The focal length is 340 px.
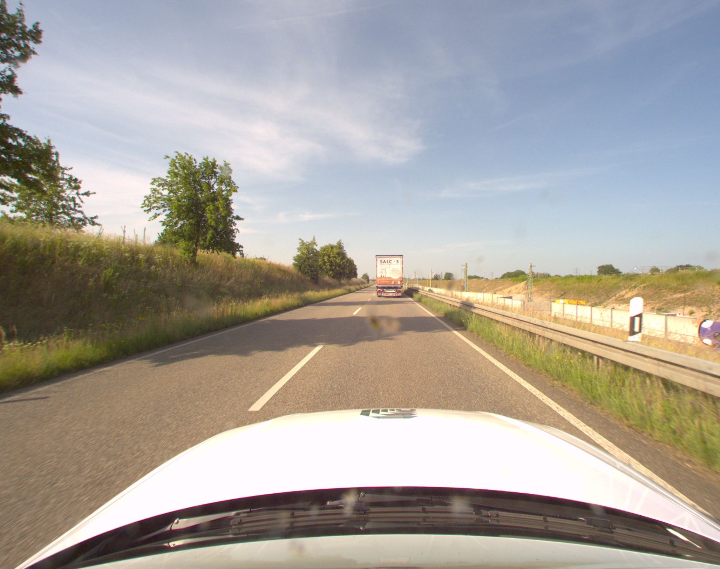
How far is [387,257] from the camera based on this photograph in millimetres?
31288

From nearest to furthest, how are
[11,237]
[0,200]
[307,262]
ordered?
[0,200]
[11,237]
[307,262]

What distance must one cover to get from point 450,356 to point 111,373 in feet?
20.3

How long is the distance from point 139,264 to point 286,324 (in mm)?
8608

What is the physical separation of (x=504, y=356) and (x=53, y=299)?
12744mm

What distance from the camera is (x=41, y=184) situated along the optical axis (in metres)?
11.3

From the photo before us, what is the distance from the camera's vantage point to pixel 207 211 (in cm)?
1942

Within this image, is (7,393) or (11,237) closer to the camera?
(7,393)

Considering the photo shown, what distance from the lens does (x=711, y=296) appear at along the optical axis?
132ft

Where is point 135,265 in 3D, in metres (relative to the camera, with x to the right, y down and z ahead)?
(-10.25, -0.87, 16.42)

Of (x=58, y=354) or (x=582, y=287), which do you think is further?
(x=582, y=287)

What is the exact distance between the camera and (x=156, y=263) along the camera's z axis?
56.4 ft

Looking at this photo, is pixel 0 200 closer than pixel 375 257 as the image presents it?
Yes

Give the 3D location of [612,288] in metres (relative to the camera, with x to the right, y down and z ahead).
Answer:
(47.19, 0.67, 60.07)

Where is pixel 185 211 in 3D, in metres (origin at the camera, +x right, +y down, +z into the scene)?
(-9.76, -4.09, 19.93)

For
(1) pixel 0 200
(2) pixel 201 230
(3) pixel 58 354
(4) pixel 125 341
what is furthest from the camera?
(2) pixel 201 230

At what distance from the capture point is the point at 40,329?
9595mm

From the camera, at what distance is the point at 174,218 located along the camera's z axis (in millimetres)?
20355

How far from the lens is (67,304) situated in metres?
11.0

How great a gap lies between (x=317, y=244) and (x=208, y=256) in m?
25.2

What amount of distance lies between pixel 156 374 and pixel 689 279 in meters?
65.7

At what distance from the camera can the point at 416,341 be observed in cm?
860

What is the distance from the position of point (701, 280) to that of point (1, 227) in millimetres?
68149
